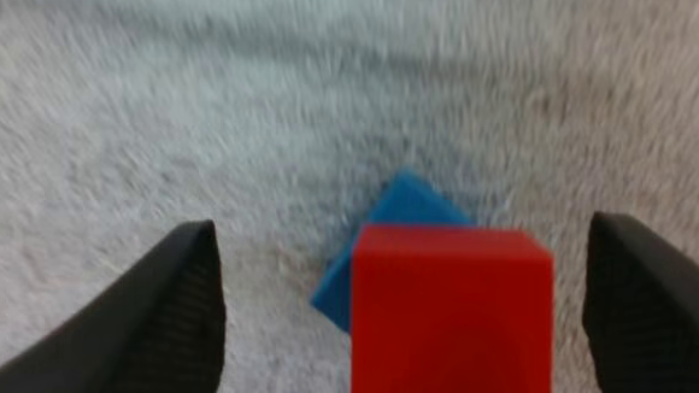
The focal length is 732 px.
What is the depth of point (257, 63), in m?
0.223
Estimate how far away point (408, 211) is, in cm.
18.3
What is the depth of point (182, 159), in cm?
22.4
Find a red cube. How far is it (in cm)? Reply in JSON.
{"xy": [452, 309], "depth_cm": 13.1}
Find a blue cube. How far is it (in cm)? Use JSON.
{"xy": [396, 205], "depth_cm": 18.3}
